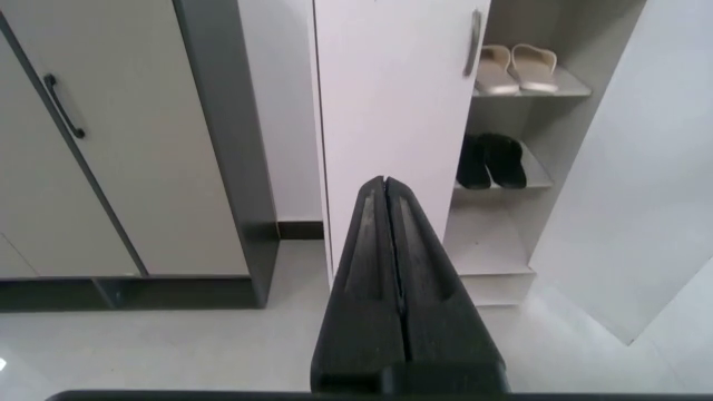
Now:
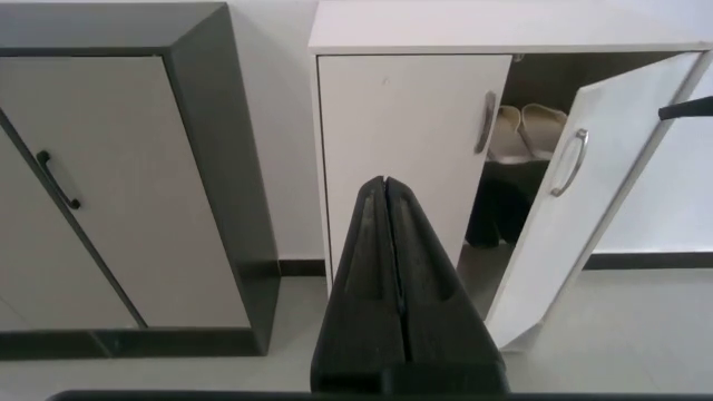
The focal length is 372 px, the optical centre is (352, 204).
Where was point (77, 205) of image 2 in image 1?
[82, 134]
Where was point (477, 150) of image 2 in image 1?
[465, 74]
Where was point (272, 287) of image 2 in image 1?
[271, 249]
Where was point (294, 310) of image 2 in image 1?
[292, 268]
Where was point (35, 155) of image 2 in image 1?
[41, 77]
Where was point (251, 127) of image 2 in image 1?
[250, 78]
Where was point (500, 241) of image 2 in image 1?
[493, 185]
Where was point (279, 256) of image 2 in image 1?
[277, 218]
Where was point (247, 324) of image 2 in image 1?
[246, 271]
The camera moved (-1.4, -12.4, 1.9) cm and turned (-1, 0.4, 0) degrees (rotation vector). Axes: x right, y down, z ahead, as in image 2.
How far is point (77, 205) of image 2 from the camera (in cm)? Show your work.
Same point in image 1: (82, 134)
Lens distortion: small
Without the rotation = (82, 134) rotated by (1, -0.4, 0) degrees = (77, 127)
Shift in y = 127 − 205 = -78 px
Pixels from centre = 127 − 204 = -77 px
Depth = (focal length × move down − pixels from centre × move ahead) ÷ shift = (372 × (-12.4) − (-77) × 1.9) ÷ (-78) = (-4612.8 − (-146.3)) ÷ (-78) = -4466.5 ÷ (-78) = 57.3 cm
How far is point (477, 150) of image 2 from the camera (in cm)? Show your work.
Same point in image 1: (465, 74)
Lens distortion: small
Without the rotation = (465, 74) rotated by (1, -0.4, 0) degrees = (463, 67)
Shift in y = 67 − 150 = -83 px
Pixels from centre = 67 − 204 = -137 px
Depth = (focal length × move down − pixels from centre × move ahead) ÷ shift = (372 × (-12.4) − (-137) × 1.9) ÷ (-83) = (-4612.8 − (-260.3)) ÷ (-83) = -4352.5 ÷ (-83) = 52.4 cm
